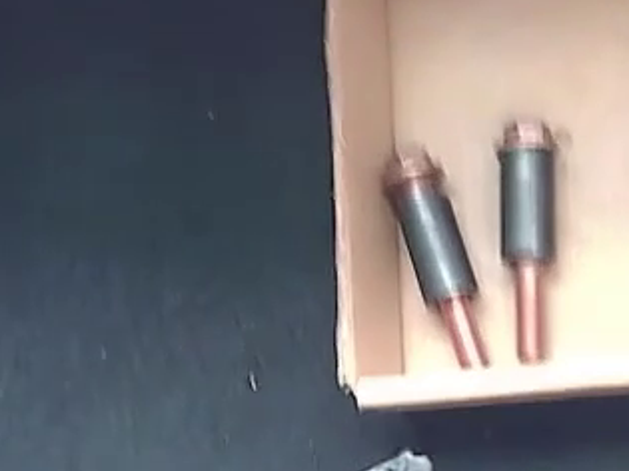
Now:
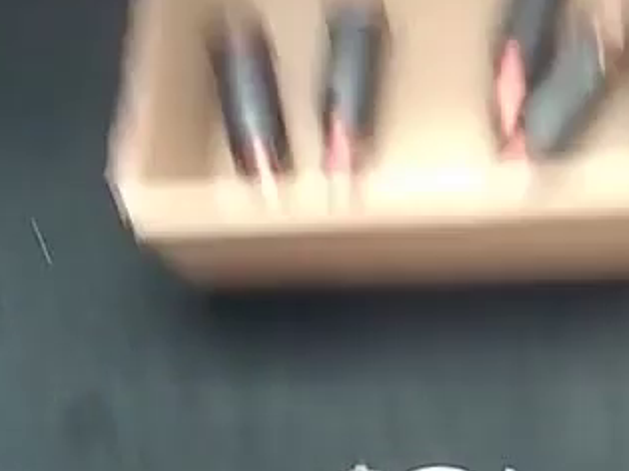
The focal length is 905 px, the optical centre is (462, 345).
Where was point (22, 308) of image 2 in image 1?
[252, 447]
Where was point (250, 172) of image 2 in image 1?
[444, 317]
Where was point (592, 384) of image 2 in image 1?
out of view
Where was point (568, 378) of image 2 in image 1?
out of view
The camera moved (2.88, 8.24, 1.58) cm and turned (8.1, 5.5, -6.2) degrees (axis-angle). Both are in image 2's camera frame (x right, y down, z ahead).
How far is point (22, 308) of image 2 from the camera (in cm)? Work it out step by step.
Same point in image 1: (252, 447)
Lens distortion: small
Corrected for the turn = (252, 447) rotated by (-8.1, -5.5, 6.2) degrees = (134, 555)
Shift in y = 555 - 308 = 247 px
Pixels from centre = 555 - 345 = 210 px
Depth = (focal length * move down - pixels from centre * move ahead) / shift = (905 * 8.24 - 210 * 1.58) / 247 = (7457.2 - 331.8) / 247 = 7125.4 / 247 = 28.8 cm
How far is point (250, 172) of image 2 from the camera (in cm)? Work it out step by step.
Same point in image 1: (444, 317)
Lens distortion: small
Corrected for the turn = (444, 317) rotated by (-8.1, -5.5, 6.2) degrees = (353, 439)
Shift in y = 439 - 172 = 267 px
Pixels from centre = 439 - 345 = 94 px
Depth = (focal length * move down - pixels from centre * move ahead) / shift = (905 * 8.24 - 94 * 1.58) / 267 = (7457.2 - 148.52) / 267 = 7308.68 / 267 = 27.4 cm
